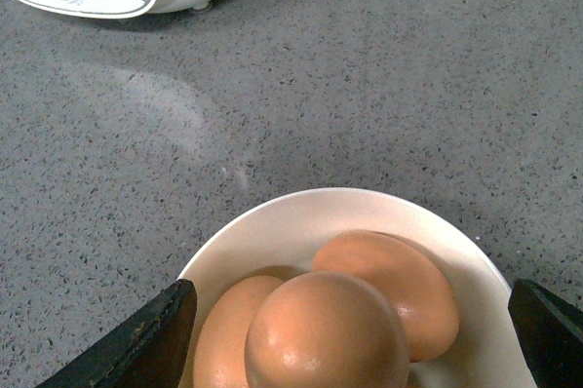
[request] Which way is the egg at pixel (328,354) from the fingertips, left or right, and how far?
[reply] 0.005 m left
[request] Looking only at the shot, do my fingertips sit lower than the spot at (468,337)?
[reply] no
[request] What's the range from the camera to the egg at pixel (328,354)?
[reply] around 0.079 m
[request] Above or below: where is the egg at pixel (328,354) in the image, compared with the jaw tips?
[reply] below
